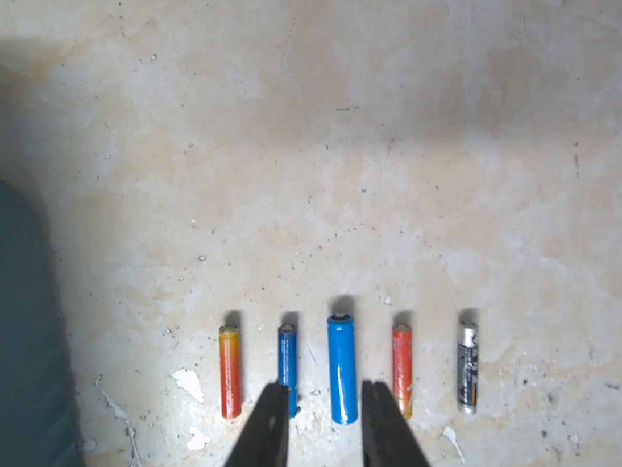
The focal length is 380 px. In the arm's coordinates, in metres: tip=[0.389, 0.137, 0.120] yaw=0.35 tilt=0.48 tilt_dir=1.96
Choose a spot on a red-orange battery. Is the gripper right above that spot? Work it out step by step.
Red-orange battery: pixel (226, 335)
Going straight down, the gripper lands at: (312, 294)
Gap right in the image ≈ -0.044 m
Gap up in the image ≈ -0.017 m
Image right, in the arm's axes = (cos(yaw), sin(yaw)) = (cos(0.35), sin(0.35)) = (0.939, 0.343)
Image up, in the arm's axes = (-sin(yaw), cos(yaw)) = (-0.343, 0.939)
Move = gap right × image right + gap up × image up = -0.044 × (0.939, 0.343) + (-0.017) × (-0.343, 0.939) = (-0.035, -0.031) m
Target = tip + move = (0.389, 0.137) + (-0.035, -0.031) = (0.354, 0.106) m
Distance to move = √((-0.035)² + (-0.031)²) = 0.047 m
Lined up (within 0.02 m)? 0.047 ≥ 0.02, so no
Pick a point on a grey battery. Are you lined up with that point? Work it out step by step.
Grey battery: pixel (469, 330)
Going straight down, the gripper lands at: (312, 294)
Gap right in the image ≈ 0.080 m
Gap up in the image ≈ -0.014 m
Image right, in the arm's axes = (cos(yaw), sin(yaw)) = (cos(0.35), sin(0.35)) = (0.939, 0.343)
Image up, in the arm's axes = (-sin(yaw), cos(yaw)) = (-0.343, 0.939)
Move = gap right × image right + gap up × image up = 0.080 × (0.939, 0.343) + (-0.014) × (-0.343, 0.939) = (0.080, 0.014) m
Target = tip + move = (0.389, 0.137) + (0.080, 0.014) = (0.469, 0.151) m
Distance to move = √(0.080² + 0.014²) = 0.081 m
Lined up (within 0.02 m)? 0.081 ≥ 0.02, so no
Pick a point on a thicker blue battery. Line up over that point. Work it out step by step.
Thicker blue battery: pixel (340, 323)
Going straight down, the gripper lands at: (312, 294)
Gap right in the image ≈ 0.014 m
Gap up in the image ≈ -0.011 m
Image right, in the arm's axes = (cos(yaw), sin(yaw)) = (cos(0.35), sin(0.35)) = (0.939, 0.343)
Image up, in the arm's axes = (-sin(yaw), cos(yaw)) = (-0.343, 0.939)
Move = gap right × image right + gap up × image up = 0.014 × (0.939, 0.343) + (-0.011) × (-0.343, 0.939) = (0.017, -0.006) m
Target = tip + move = (0.389, 0.137) + (0.017, -0.006) = (0.406, 0.131) m
Distance to move = √(0.017² + (-0.006)²) = 0.018 m
Lined up before the move (within 0.02 m)? 0.018 < 0.02, so yes
